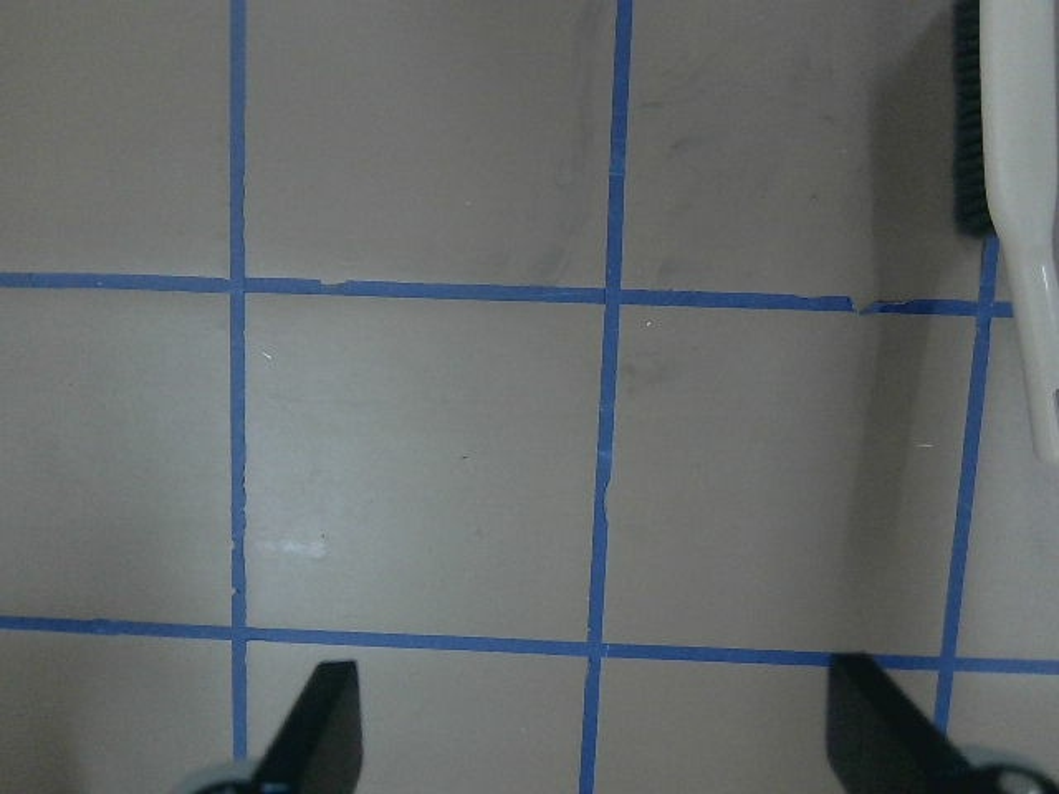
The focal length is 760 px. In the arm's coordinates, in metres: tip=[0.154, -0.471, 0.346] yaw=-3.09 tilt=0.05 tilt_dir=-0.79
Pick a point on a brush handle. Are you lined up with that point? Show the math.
Brush handle: pixel (1013, 123)
Where the gripper would land: (572, 456)
Offset right in the picture ≈ 0.247 m
Offset up in the picture ≈ 0.192 m
Picture right, in the arm's axes = (cos(yaw), sin(yaw)) = (cos(-3.09), sin(-3.09)) = (-0.999, -0.052)
Picture up, in the arm's axes = (-sin(yaw), cos(yaw)) = (0.052, -0.999)
Move = offset right × picture right + offset up × picture up = 0.247 × (-0.999, -0.052) + 0.192 × (0.052, -0.999) = (-0.237, -0.205) m
New position = tip + move = (0.154, -0.471) + (-0.237, -0.205) = (-0.083, -0.676) m
Distance to move = √((-0.237)² + (-0.205)²) = 0.313 m
Lined up (within 0.02 m)? 0.313 ≥ 0.02, so no
